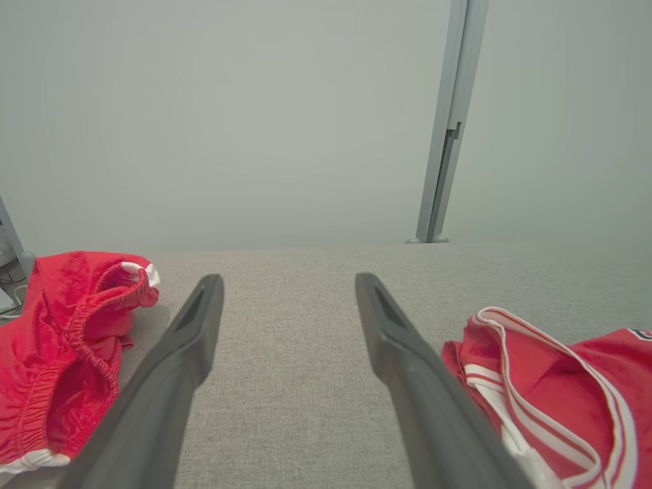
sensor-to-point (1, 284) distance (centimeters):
101.0
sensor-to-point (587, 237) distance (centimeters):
87.6
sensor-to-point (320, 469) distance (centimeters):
20.7
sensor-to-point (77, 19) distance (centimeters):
55.6
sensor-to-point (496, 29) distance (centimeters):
65.2
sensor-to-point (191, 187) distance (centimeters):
71.5
